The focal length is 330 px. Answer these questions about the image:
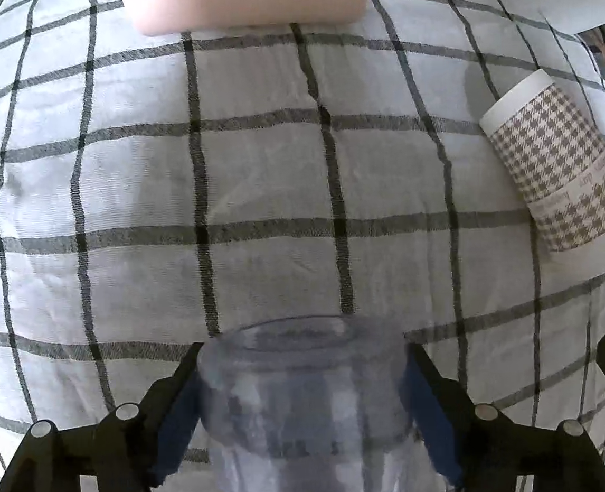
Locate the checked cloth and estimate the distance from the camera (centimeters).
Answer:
(152, 203), 13.1 centimeters

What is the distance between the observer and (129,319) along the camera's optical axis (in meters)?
0.126

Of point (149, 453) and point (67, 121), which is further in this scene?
point (67, 121)

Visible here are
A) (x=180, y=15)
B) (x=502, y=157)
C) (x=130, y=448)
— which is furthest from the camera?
(x=502, y=157)

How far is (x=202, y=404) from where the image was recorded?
9.2cm

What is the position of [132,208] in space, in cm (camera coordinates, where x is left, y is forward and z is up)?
(7.5, 12.9, 1.7)

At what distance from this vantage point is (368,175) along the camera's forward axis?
14.2 centimetres

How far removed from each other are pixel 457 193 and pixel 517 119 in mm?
49

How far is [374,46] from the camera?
0.148m

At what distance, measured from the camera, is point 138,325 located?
12.6 cm

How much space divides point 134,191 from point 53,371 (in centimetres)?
10.1

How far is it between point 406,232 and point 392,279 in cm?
2.2

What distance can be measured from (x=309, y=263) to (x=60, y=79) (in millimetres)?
176

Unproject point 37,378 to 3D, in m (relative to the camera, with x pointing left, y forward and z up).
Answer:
(0.139, 0.116, -0.066)

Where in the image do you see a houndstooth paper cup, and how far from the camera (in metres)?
[569, 166], 0.103 metres

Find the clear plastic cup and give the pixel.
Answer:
(305, 441)

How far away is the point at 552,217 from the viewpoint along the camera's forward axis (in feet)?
0.391

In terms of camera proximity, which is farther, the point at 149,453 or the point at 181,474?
the point at 181,474

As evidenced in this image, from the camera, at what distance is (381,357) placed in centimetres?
9.6

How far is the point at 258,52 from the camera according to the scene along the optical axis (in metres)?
0.141
